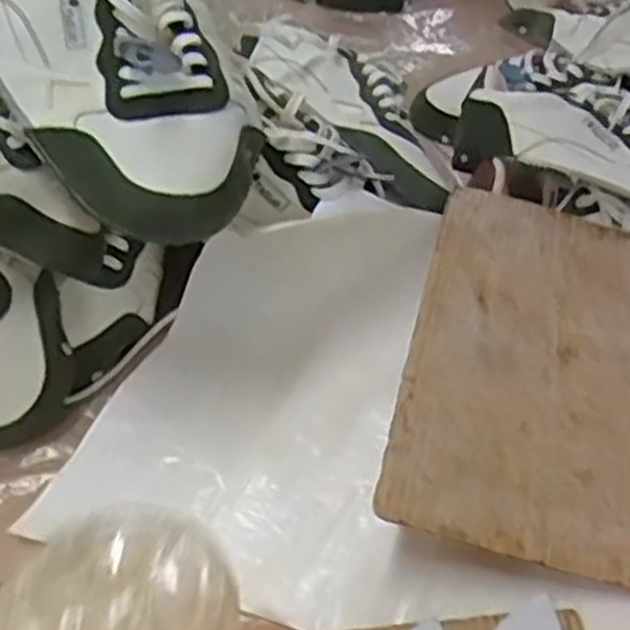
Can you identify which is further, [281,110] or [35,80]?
[281,110]

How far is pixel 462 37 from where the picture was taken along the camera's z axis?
990 mm

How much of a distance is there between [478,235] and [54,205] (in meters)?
0.270

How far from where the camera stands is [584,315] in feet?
1.871

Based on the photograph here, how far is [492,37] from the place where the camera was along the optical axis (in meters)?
0.966

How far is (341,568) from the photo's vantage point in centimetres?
47.7

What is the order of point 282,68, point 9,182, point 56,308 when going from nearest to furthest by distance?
point 9,182 < point 56,308 < point 282,68

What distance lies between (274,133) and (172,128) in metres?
0.088

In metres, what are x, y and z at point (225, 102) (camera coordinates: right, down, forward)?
(-0.052, -0.126, 0.524)

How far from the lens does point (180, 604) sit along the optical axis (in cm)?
23.1

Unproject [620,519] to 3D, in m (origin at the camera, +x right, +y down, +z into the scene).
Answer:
(0.169, 0.113, 0.475)

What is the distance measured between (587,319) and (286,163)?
8.85 inches

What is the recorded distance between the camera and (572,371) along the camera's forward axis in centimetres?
54.2

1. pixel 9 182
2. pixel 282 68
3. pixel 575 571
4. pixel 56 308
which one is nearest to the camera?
pixel 575 571

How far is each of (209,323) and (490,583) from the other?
9.69 inches

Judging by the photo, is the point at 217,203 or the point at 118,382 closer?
the point at 217,203

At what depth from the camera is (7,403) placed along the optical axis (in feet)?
1.747

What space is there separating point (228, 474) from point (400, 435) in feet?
0.348

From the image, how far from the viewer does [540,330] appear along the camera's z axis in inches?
22.03

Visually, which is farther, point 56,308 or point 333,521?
point 56,308

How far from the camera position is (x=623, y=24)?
782 mm

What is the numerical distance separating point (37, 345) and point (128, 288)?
0.263 ft

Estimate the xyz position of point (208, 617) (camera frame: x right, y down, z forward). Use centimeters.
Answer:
(-2.6, 7.7, 23.3)
